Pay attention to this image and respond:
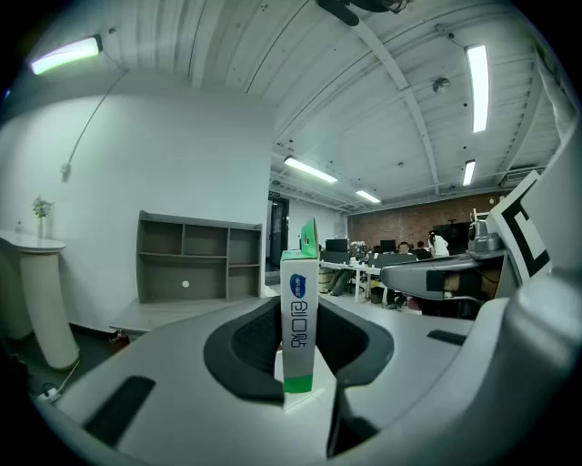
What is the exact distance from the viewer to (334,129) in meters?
1.79

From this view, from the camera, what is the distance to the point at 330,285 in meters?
3.06

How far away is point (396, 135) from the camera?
65.02 inches

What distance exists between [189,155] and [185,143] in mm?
123

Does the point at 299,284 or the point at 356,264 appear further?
the point at 356,264

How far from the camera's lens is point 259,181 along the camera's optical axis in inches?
48.11

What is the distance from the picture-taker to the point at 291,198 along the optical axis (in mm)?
4658

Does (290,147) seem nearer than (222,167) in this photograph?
No

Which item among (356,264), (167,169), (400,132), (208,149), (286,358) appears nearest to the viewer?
(286,358)

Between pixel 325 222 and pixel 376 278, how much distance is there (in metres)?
3.08

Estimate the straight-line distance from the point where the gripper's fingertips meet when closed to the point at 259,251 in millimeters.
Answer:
1038

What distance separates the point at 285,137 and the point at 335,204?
3.80 meters

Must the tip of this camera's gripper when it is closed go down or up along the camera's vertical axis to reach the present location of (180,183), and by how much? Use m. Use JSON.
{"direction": "up", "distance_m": 0.403}

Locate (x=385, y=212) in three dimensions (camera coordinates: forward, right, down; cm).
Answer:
(476.2, 373.1, -69.4)

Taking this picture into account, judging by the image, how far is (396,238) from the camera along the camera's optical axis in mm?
4373

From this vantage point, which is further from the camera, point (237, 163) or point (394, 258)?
point (394, 258)

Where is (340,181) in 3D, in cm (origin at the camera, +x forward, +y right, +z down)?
(325.1, 127.2, -122.8)

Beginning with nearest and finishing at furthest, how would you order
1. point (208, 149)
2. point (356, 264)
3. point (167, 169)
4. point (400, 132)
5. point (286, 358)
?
point (286, 358) → point (167, 169) → point (208, 149) → point (400, 132) → point (356, 264)

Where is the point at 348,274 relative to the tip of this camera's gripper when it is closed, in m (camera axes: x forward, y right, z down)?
(2.896, 1.369, 0.988)

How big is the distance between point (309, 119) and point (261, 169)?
3.964 feet

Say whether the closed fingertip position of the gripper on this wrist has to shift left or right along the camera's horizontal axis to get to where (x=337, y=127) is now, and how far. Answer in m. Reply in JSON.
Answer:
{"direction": "right", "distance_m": 0.716}

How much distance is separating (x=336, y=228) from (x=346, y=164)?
3343 mm

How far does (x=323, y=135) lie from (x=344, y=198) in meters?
2.96

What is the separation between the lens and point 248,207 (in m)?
1.15

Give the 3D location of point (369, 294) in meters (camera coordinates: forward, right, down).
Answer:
(2.625, 1.752, 1.419)

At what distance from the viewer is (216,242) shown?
98.3 cm

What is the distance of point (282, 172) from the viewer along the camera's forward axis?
280.0 centimetres
